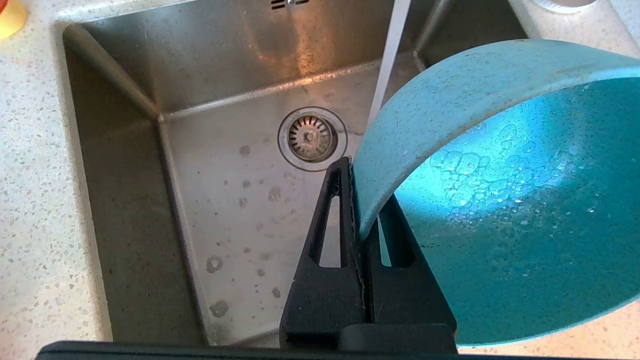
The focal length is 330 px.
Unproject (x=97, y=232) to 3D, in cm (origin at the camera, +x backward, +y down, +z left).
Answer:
(-29.2, 4.4, 20.2)

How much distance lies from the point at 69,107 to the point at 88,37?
9.8 centimetres

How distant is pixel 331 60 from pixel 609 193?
0.448 m

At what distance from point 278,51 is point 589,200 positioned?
42.2 cm

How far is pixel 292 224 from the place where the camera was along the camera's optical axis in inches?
20.04

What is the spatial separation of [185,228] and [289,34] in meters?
0.326

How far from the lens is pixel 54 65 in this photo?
311 millimetres

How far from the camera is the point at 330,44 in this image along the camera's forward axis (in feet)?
1.637

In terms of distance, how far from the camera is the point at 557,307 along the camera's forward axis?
0.549ft

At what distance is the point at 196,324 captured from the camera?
1.477 ft

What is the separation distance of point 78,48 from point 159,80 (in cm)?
11.3

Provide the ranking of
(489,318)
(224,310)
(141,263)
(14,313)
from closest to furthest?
1. (489,318)
2. (14,313)
3. (141,263)
4. (224,310)

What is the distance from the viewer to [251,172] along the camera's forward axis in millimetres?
523

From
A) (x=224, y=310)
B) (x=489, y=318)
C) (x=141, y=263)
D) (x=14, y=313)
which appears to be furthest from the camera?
(x=224, y=310)

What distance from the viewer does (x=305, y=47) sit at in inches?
19.14

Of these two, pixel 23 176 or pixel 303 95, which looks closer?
pixel 23 176

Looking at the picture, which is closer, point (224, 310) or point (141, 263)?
point (141, 263)

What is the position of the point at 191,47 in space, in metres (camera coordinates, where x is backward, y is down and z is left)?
(-0.416, -0.178, 0.166)

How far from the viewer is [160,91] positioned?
0.473m

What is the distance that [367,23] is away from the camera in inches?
18.98

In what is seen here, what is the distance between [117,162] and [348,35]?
14.40 inches

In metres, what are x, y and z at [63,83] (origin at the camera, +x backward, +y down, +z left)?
(-0.309, -0.098, 0.248)

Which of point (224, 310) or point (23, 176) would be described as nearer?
point (23, 176)
